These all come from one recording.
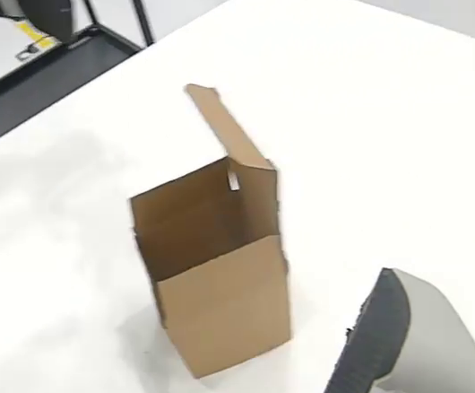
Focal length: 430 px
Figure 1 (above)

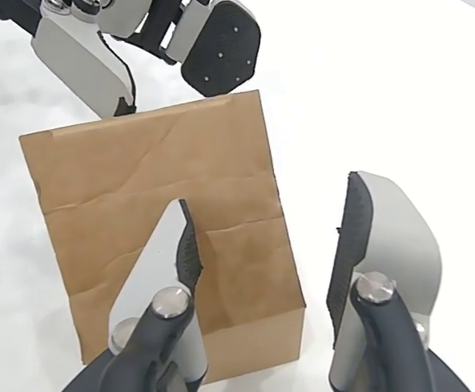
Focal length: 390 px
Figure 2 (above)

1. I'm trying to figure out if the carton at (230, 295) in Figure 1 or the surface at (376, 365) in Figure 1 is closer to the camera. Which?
That would be the surface at (376, 365) in Figure 1.
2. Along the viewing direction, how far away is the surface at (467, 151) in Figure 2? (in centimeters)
I'd estimate 28.6 cm.
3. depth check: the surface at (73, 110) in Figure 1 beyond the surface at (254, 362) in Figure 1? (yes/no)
Yes
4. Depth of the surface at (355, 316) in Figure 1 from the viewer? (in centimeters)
32.2 cm, roughly.
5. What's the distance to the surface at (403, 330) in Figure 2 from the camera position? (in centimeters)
Its depth is about 7.4 cm.
